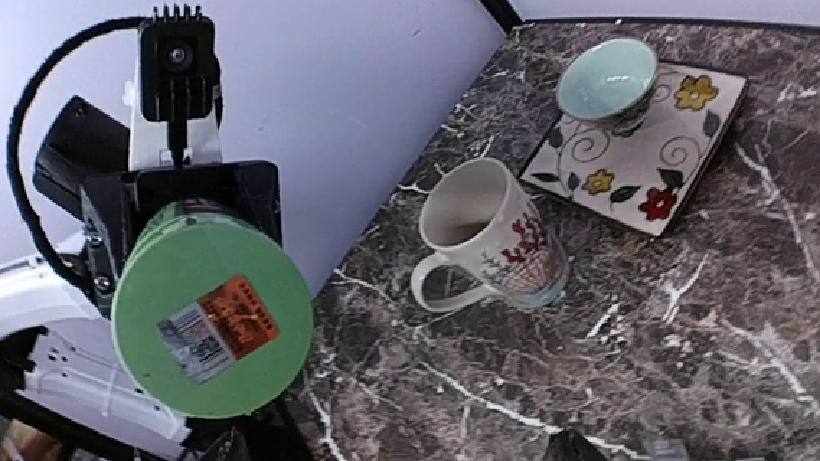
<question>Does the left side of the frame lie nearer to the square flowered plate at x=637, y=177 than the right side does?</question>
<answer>no</answer>
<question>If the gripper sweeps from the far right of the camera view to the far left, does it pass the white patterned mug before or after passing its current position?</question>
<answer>before</answer>
